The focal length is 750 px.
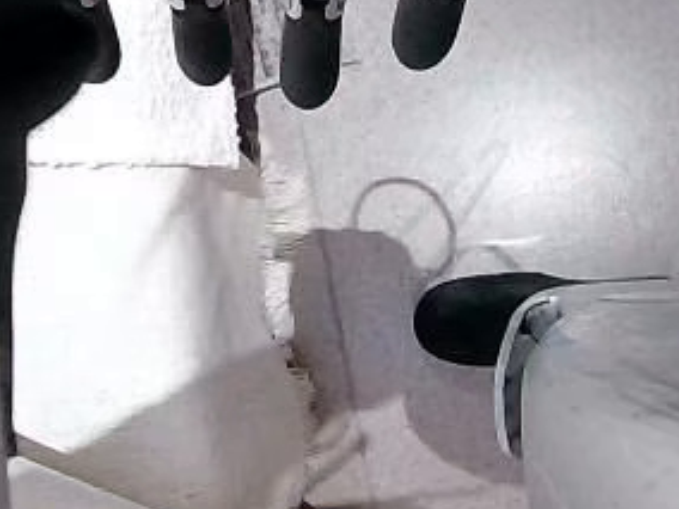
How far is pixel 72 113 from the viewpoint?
1.240 feet

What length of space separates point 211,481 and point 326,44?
0.309 metres

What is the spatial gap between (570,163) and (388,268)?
0.515 feet

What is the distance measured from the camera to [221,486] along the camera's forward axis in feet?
1.405

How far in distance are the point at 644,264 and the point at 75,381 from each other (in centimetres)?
43.8

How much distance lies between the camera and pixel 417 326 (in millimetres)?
594

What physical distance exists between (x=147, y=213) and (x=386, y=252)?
10.28 inches

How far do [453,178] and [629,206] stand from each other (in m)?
0.129

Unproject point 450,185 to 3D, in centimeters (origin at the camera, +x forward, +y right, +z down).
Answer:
(62.9, 8.6, -5.5)

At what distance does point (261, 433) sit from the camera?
464 mm

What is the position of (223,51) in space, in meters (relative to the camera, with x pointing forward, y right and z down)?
(0.182, -0.028, -0.049)

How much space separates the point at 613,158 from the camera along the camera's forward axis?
0.617 m

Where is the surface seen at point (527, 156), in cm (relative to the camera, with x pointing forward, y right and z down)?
(62.2, 14.2, -7.6)

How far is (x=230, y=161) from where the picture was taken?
458 millimetres

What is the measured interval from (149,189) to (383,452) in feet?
1.006

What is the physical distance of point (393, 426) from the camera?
1.978ft

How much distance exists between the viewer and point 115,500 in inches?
13.93

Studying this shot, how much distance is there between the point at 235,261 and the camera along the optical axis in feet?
1.566
